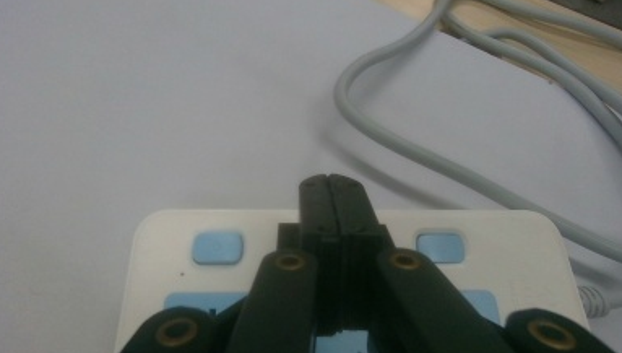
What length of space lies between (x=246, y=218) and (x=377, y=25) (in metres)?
0.15

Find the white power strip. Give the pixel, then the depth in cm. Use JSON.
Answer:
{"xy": [197, 230], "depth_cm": 13.1}

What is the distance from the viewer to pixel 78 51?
0.20m

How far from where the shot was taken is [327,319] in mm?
81

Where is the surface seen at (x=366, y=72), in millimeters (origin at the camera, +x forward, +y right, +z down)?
(205, 31, -60)

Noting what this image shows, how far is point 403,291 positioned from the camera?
6.4 centimetres

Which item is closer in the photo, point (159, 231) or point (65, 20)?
point (159, 231)

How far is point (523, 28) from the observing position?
258mm

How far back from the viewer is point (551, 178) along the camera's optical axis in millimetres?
187

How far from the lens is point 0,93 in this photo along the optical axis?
7.08 inches

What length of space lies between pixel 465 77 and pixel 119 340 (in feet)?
0.70

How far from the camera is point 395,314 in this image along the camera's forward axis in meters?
0.06

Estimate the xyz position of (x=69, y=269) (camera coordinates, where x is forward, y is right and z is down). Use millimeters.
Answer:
(148, -106, 41)

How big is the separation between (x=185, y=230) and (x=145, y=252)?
0.054 feet

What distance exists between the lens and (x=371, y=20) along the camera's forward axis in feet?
0.73

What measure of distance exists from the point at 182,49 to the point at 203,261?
133mm

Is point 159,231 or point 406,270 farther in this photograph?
point 159,231

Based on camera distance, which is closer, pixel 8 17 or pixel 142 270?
pixel 142 270
